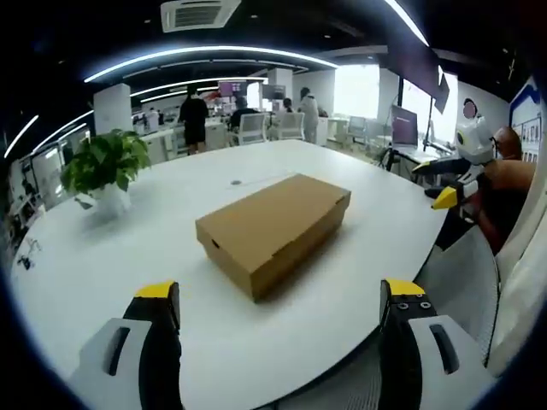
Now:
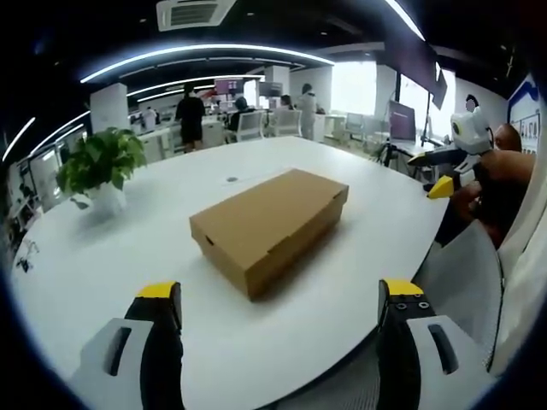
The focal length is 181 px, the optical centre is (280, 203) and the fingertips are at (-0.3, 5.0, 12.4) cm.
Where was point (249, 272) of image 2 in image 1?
[254, 274]
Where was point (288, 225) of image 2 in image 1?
[292, 229]
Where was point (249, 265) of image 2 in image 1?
[254, 268]
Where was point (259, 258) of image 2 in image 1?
[264, 261]
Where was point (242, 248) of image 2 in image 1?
[247, 251]
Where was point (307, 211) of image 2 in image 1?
[310, 216]
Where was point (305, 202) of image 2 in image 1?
[308, 208]
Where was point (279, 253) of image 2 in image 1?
[281, 258]
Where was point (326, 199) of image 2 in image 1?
[329, 204]
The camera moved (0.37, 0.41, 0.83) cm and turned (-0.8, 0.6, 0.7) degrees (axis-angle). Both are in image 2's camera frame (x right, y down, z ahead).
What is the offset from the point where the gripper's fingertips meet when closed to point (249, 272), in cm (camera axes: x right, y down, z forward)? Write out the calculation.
In image 1: (254, 274)
Lens distortion: small
Corrected for the turn = (254, 274) rotated by (0.8, -0.6, -0.7) degrees = (253, 272)
Parallax in x = 253 - 249 = 4 px, too small to triangulate
Depth: about 20.5 cm
Right of the camera: about -3.8 cm
Down from the camera: about 8.3 cm
From the fingertips = (right, down, depth) - fingertips = (-3.8, 8.3, 20.5) - (-0.3, 5.0, 12.4) = (-3.5, 3.3, 8.1) cm
Is that point where the fingertips would close? no
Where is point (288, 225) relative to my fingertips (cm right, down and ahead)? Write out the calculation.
In image 1: (292, 229)
Lens distortion: small
Corrected for the turn = (292, 229) rotated by (0.8, -0.6, -0.7) degrees = (290, 226)
Parallax in x = 290 - 288 = 2 px, too small to triangulate
Depth: about 27.1 cm
Right of the camera = (x - centre x) * depth / focal length = (288 - 280) * 27.1 / 181 = 1.2 cm
Down from the camera = (y - centre y) * depth / focal length = (225 - 203) * 27.1 / 181 = 3.3 cm
From the fingertips = (right, down, depth) - fingertips = (1.2, 3.3, 27.1) - (-0.3, 5.0, 12.4) = (1.5, -1.7, 14.7) cm
Is that point where the fingertips would close? no
